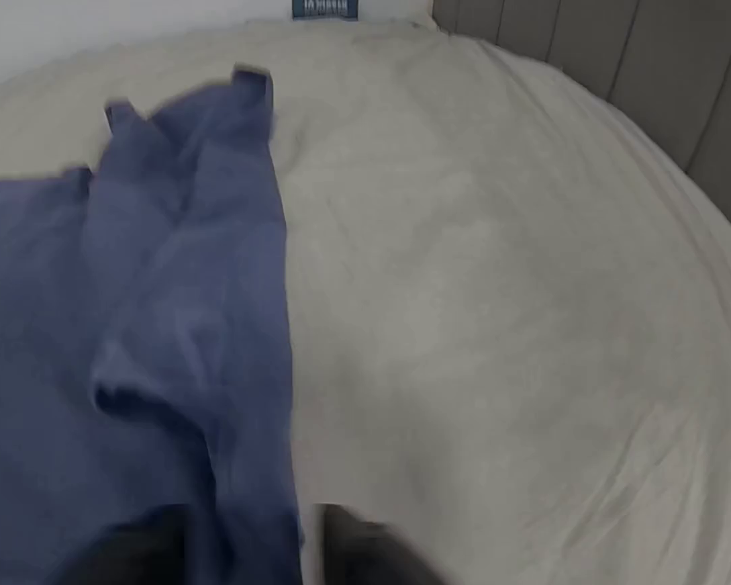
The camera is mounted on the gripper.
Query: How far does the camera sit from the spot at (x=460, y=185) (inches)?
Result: The depth is 10.9 in.
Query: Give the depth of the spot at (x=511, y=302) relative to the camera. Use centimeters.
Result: That's 21.1 cm.
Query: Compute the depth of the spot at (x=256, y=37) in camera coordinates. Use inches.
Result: It's about 22.7 in away.
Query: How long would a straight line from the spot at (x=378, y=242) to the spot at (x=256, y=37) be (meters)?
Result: Straight line: 0.586 m.
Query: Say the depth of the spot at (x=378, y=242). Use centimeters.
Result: It's roughly 22.5 cm from the lens.
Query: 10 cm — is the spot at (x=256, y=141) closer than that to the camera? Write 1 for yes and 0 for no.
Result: 0
